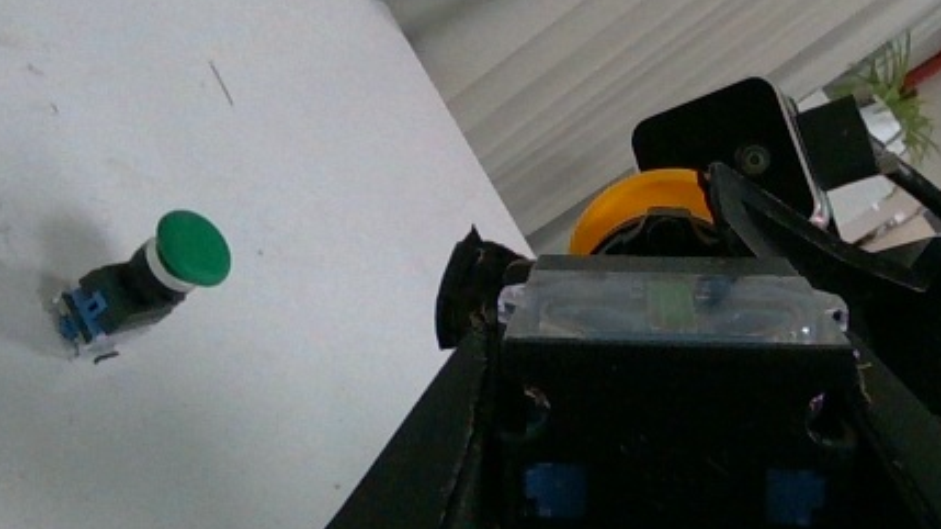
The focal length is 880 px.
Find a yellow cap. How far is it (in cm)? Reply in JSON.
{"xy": [661, 189], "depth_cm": 16.1}
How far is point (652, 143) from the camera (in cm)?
23.5
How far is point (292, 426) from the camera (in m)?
0.476
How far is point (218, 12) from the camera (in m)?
0.659
